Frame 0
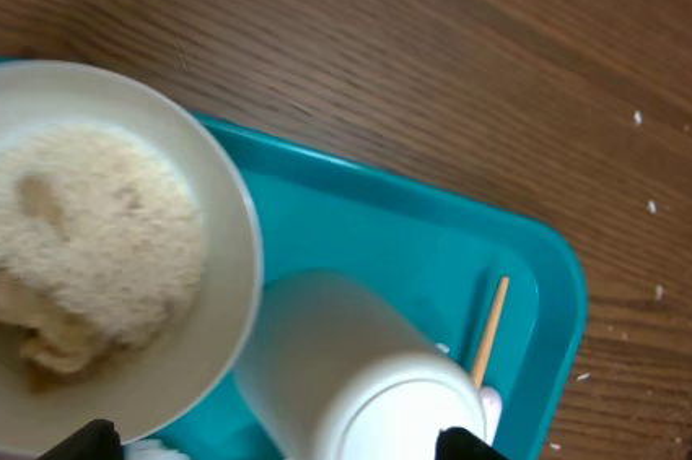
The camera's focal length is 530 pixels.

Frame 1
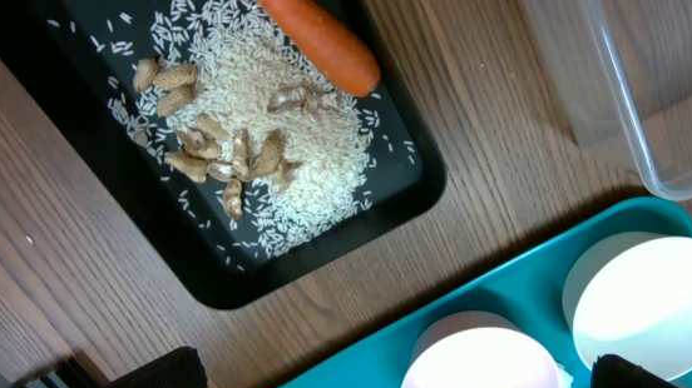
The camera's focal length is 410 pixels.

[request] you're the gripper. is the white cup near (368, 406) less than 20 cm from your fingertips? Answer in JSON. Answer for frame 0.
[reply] {"estimate": true}
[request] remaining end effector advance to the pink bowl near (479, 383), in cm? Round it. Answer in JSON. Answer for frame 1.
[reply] {"estimate_cm": 18}
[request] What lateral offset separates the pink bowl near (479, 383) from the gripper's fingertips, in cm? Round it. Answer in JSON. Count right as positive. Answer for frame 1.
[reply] {"right_cm": 7}
